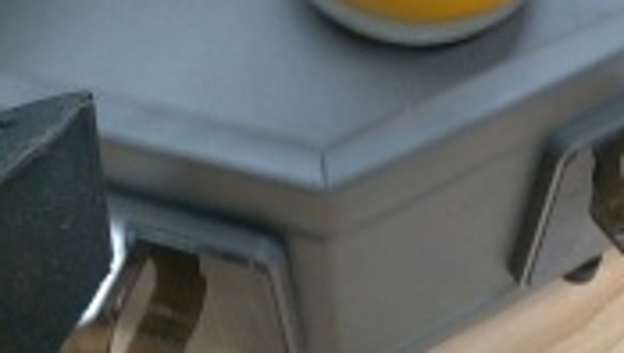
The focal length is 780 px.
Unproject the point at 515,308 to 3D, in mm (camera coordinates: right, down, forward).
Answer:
(70, 45, 269)

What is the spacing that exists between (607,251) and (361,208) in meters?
0.157

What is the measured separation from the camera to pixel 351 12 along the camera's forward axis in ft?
0.624

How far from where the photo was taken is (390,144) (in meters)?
0.151

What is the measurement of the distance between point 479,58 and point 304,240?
0.226 feet

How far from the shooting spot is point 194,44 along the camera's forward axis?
204mm

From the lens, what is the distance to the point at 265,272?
166mm

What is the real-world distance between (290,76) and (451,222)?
2.14 inches

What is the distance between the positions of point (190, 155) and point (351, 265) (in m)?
0.046

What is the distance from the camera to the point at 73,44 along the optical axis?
0.675 feet

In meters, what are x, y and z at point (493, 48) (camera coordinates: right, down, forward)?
(0.047, -0.033, 0.196)

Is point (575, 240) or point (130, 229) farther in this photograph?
point (575, 240)

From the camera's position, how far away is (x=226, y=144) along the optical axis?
0.152m

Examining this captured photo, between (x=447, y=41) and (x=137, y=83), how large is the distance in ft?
0.260

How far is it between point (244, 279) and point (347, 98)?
52mm

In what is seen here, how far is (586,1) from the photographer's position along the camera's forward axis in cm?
20.1

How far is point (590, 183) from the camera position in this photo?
0.202 metres

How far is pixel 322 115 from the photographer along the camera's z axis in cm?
19.0

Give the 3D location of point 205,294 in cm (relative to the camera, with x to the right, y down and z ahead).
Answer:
(-2.4, 2.7, 18.5)
